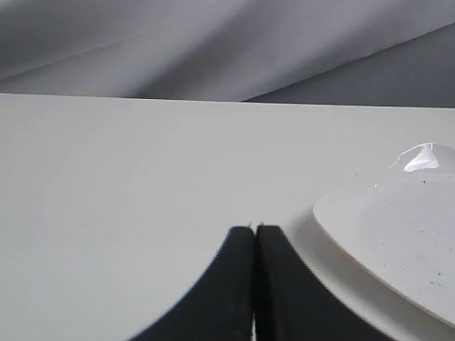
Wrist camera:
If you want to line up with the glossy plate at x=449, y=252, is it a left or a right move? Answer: right
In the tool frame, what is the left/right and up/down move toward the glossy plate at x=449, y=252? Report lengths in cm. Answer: 14.8 right, 11.9 down
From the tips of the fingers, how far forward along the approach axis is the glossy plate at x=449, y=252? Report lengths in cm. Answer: 20.2
